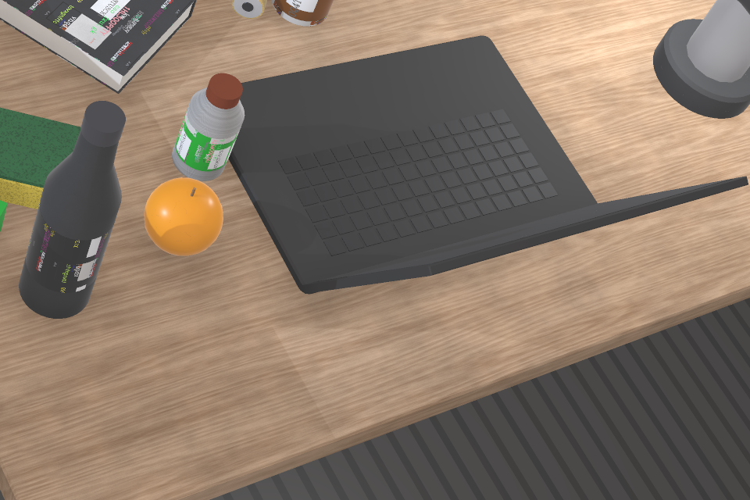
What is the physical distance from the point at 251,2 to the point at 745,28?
1.672 ft

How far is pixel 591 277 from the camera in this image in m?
1.553

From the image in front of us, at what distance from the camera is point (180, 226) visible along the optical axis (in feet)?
4.483

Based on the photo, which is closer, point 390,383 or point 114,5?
point 390,383

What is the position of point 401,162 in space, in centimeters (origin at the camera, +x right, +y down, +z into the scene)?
(2.5, -8.4, 154.2)

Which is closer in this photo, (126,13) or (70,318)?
(70,318)

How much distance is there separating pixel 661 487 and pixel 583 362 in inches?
8.68

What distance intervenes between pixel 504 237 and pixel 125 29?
41.6 cm

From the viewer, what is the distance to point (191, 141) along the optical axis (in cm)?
143.2

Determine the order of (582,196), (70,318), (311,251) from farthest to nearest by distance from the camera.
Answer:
(582,196)
(311,251)
(70,318)

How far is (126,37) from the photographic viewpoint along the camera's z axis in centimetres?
150.4

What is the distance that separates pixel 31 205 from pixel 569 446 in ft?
3.752

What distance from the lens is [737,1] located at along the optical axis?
1.652 m

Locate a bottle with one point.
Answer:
(209, 129)

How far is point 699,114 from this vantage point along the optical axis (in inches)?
68.20

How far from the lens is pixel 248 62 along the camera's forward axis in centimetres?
157.1

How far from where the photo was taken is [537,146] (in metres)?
1.614

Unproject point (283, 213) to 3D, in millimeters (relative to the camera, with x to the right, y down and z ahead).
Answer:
(-83, -33, 1462)
